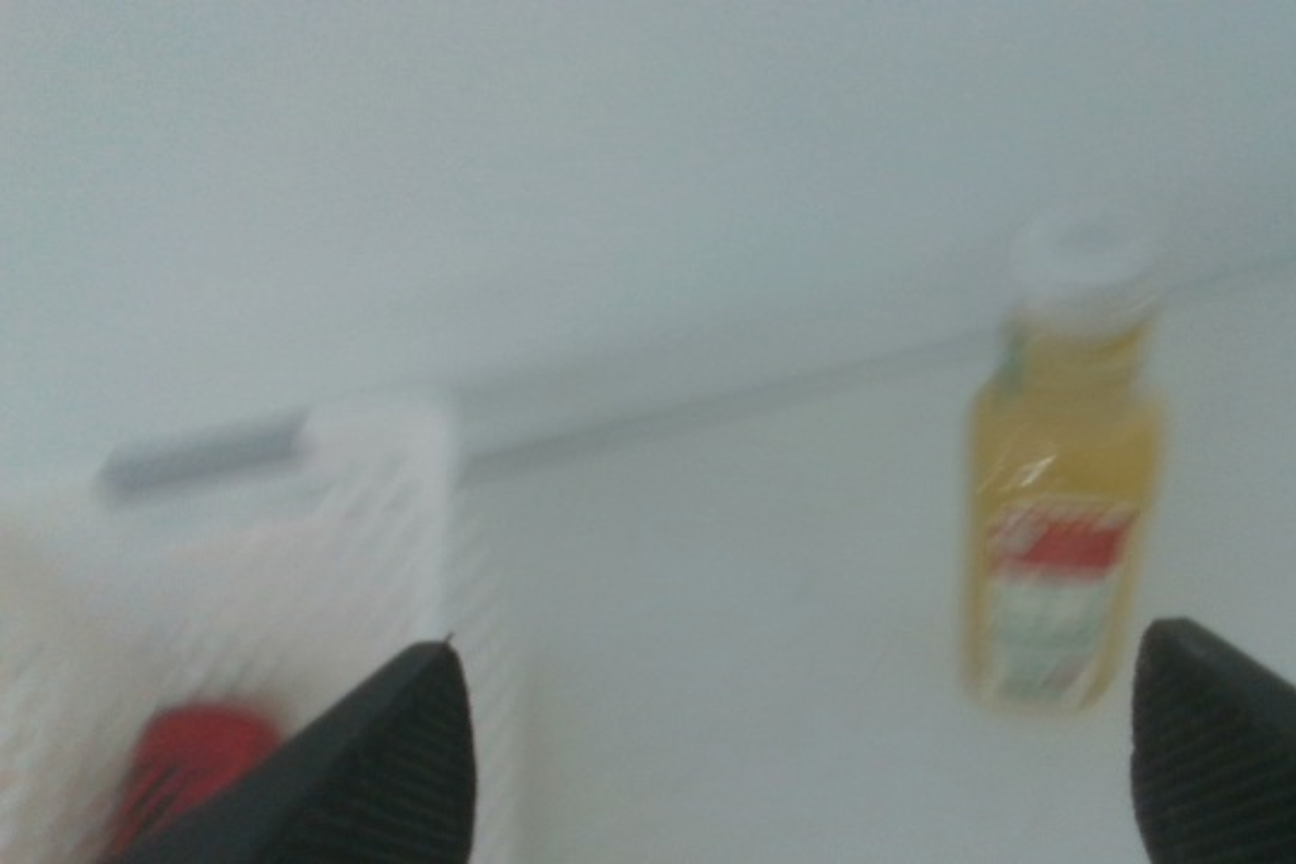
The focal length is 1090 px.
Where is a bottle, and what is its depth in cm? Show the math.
Location: (1064, 418)
Endpoints: (973, 454), (1158, 462)
Apparent size = sqrt((1158 - 973)^2 + (462 - 454)^2) = 185 px
Physical size ≈ 5.5 cm
Depth = focal length * physical size / apparent size = 1090 * 5.5 / 185 = 32.4 cm
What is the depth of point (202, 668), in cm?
46.6
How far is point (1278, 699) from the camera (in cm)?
9.6
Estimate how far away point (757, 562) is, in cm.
50.6
